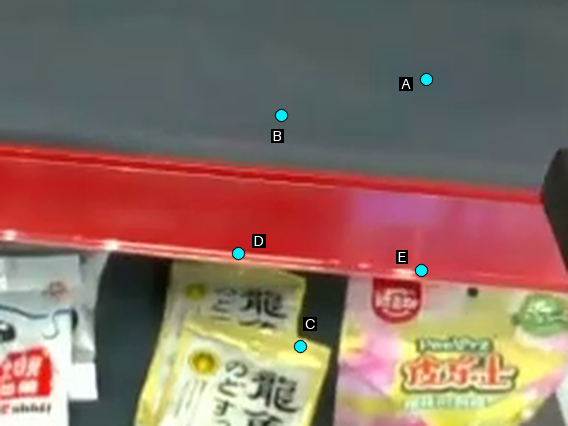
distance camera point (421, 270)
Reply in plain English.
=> From where the picture was taken, point (421, 270) is about 31.3 centimeters away.
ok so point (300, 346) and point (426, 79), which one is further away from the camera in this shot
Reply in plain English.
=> Measured from the camera, the farther of point (300, 346) and point (426, 79) is point (300, 346).
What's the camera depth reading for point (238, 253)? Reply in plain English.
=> Point (238, 253) sits 30.9 centimeters from the camera.
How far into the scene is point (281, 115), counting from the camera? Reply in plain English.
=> Looking through the camera, point (281, 115) is about 32.0 centimeters away.
